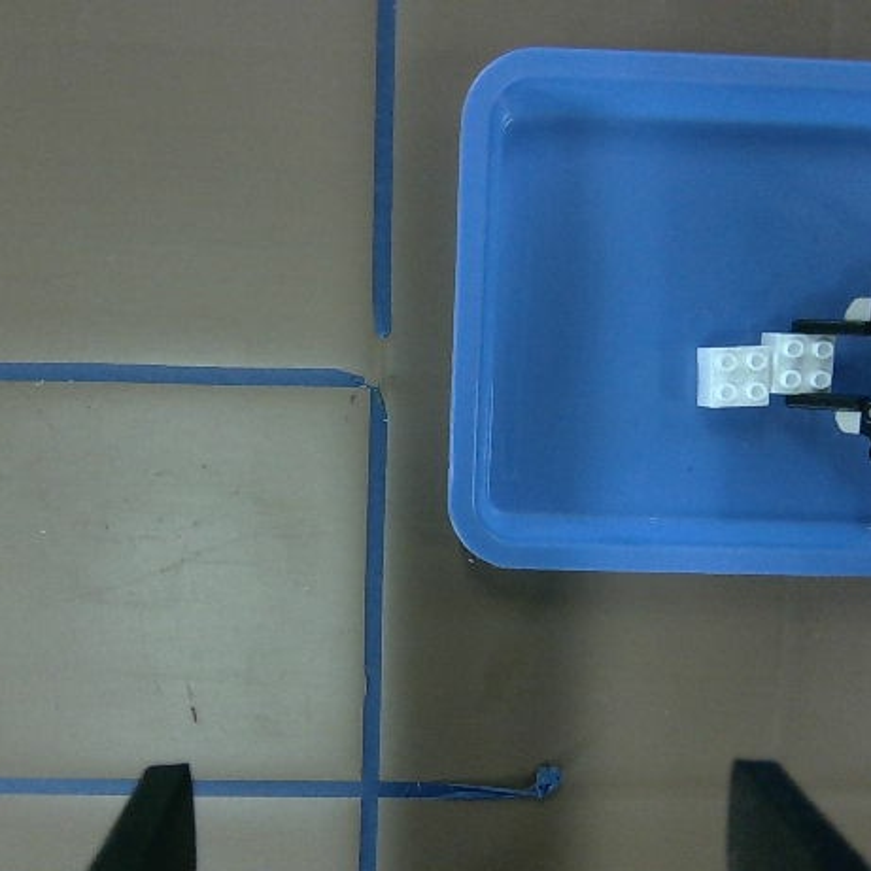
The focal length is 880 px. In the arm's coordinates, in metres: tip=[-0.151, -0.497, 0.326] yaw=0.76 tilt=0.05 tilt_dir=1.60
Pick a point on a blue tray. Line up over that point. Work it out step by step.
Blue tray: at (664, 206)
Going straight down, the gripper lands at: (406, 514)
Gap right in the picture ≈ 0.144 m
Gap up in the picture ≈ 0.164 m
Picture right, in the arm's axes = (cos(yaw), sin(yaw)) = (cos(0.76), sin(0.76)) = (0.725, 0.689)
Picture up, in the arm's axes = (-sin(yaw), cos(yaw)) = (-0.689, 0.725)
Move = gap right * picture right + gap up * picture up = 0.144 * (0.725, 0.689) + 0.164 * (-0.689, 0.725) = (-0.009, 0.218) m
New position = tip + move = (-0.151, -0.497) + (-0.009, 0.218) = (-0.160, -0.279) m
Length of the move = sqrt((-0.009)^2 + 0.218^2) = 0.218 m
Lined up to begin with (within 0.02 m)? 0.218 >= 0.02, so no
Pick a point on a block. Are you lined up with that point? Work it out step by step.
Block: at (735, 373)
Going straight down, the gripper lands at: (406, 514)
Gap right in the picture ≈ 0.176 m
Gap up in the picture ≈ 0.073 m
Picture right, in the arm's axes = (cos(yaw), sin(yaw)) = (cos(0.76), sin(0.76)) = (0.725, 0.689)
Picture up, in the arm's axes = (-sin(yaw), cos(yaw)) = (-0.689, 0.725)
Move = gap right * picture right + gap up * picture up = 0.176 * (0.725, 0.689) + 0.073 * (-0.689, 0.725) = (0.077, 0.174) m
New position = tip + move = (-0.151, -0.497) + (0.077, 0.174) = (-0.074, -0.323) m
Length of the move = sqrt(0.077^2 + 0.174^2) = 0.190 m
Lined up (within 0.02 m)? 0.190 >= 0.02, so no
